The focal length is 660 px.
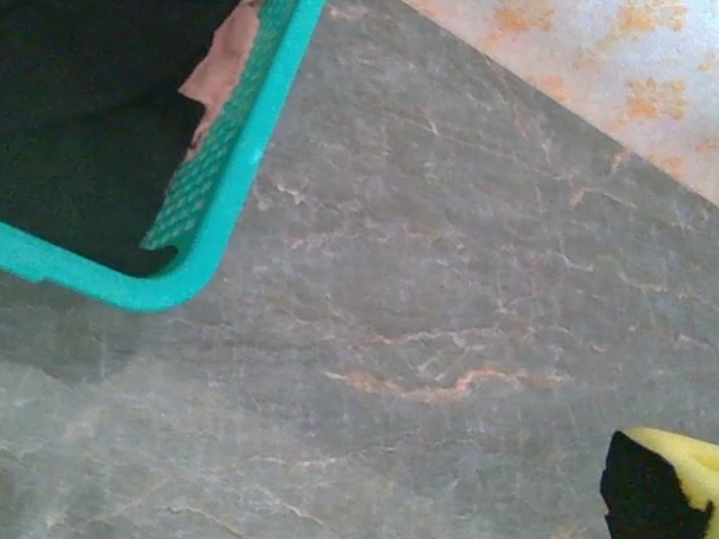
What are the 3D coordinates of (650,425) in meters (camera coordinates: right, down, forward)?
(0.211, 0.113, 0.516)

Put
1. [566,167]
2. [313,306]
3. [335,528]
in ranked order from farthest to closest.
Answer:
1. [566,167]
2. [313,306]
3. [335,528]

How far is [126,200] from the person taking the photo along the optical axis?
13.04 inches

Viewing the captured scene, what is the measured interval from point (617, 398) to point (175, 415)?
0.324 m

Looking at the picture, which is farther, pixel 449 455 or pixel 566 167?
pixel 566 167

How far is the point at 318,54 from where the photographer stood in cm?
47.8

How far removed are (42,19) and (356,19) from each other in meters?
0.267

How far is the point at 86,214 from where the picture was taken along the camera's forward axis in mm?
319

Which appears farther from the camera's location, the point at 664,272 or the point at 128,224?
the point at 664,272

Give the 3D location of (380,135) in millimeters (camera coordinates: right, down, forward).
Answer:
(15, -98, 482)

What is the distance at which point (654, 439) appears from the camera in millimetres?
92

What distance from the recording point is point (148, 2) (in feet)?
1.092

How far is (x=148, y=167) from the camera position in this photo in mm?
338

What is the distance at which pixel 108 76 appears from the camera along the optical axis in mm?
325

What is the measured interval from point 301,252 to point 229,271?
0.051 metres

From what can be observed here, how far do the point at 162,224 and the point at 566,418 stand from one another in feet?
1.025

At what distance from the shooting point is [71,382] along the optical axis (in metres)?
0.335

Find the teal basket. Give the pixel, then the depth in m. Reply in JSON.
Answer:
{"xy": [244, 168], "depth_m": 0.298}
